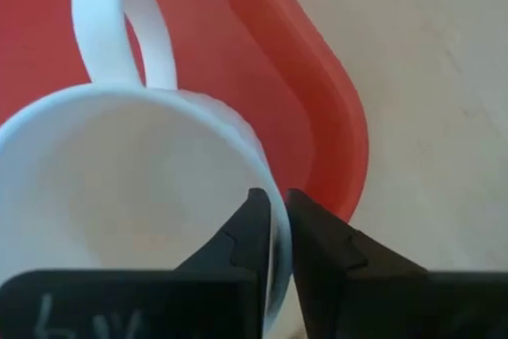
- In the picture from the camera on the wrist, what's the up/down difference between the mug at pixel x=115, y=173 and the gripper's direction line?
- For the arm to point straight at the mug at pixel x=115, y=173, its up/down shift in the gripper's own frame is 1.0 centimetres up.
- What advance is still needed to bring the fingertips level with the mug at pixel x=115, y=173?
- Ignoring sideways offset, the mug at pixel x=115, y=173 is ahead of the fingertips along the tool axis by 1.0 centimetres.
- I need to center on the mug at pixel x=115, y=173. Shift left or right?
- To reach the mug at pixel x=115, y=173, the hand has to go left.
